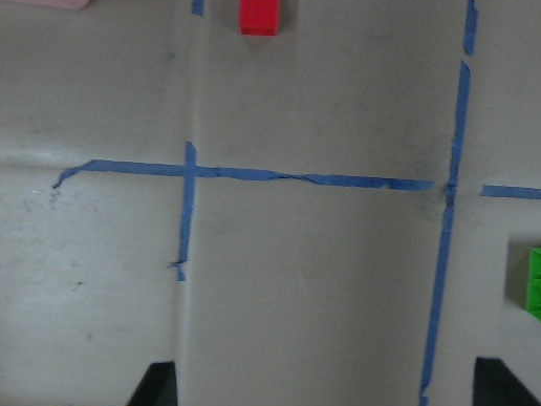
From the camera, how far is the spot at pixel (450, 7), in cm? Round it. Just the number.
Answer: 42
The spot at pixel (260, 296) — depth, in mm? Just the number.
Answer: 456
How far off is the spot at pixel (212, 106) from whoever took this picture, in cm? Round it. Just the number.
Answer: 43
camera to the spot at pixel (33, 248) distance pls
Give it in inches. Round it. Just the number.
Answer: 18
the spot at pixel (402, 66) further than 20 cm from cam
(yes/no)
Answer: Yes
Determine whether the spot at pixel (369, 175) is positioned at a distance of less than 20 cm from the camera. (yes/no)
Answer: No
